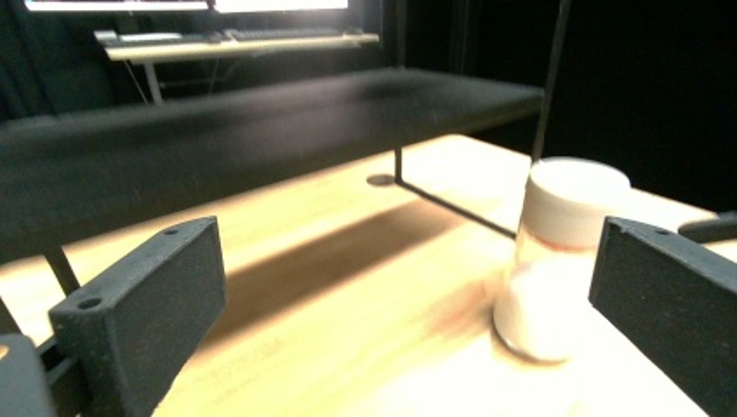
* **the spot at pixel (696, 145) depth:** 97.9 centimetres
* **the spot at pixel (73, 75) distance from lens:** 168.8 centimetres
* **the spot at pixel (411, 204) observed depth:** 36.6 centimetres
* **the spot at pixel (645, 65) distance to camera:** 102.8 centimetres
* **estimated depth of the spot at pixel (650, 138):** 105.5 centimetres
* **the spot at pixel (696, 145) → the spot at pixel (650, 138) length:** 10.2 centimetres
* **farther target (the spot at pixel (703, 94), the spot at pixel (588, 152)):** the spot at pixel (588, 152)
